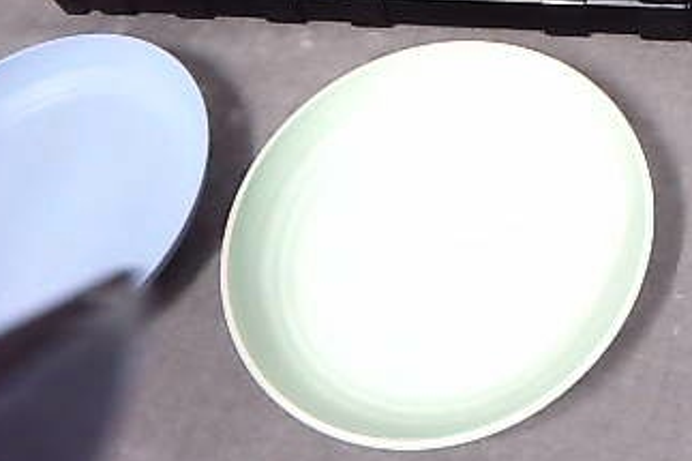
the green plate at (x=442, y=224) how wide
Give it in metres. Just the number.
0.201

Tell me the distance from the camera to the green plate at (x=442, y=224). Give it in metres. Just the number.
0.461

